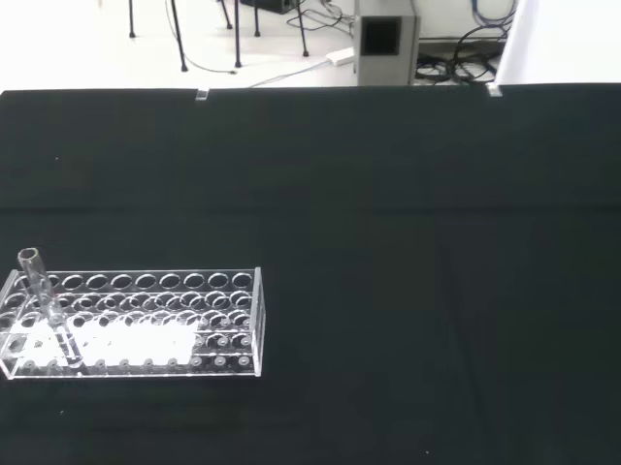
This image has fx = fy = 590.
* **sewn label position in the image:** Not in frame.
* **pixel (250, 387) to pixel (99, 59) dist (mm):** 2529
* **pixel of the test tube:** (39, 292)
